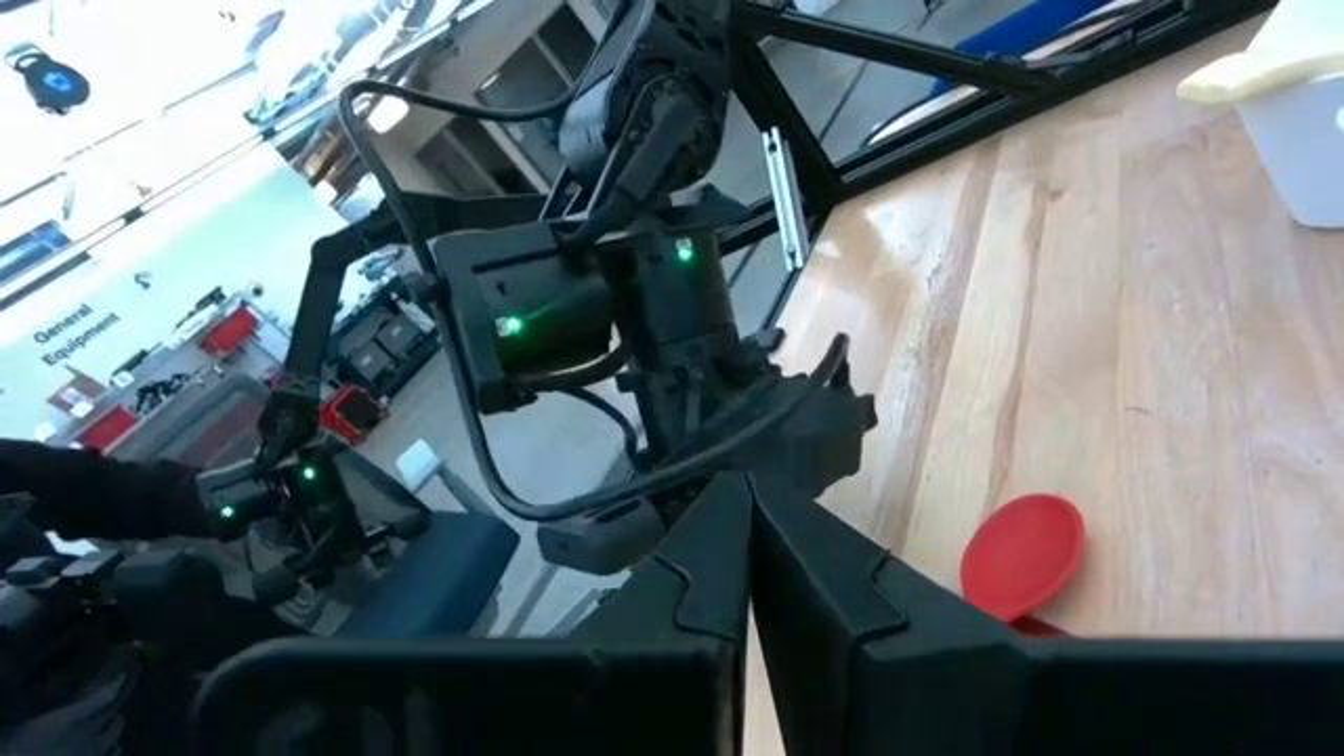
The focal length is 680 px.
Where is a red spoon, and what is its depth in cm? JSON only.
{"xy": [1023, 549], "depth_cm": 28.4}
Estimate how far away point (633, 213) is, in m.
0.29
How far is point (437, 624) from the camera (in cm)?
141.1
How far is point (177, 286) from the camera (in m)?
4.54
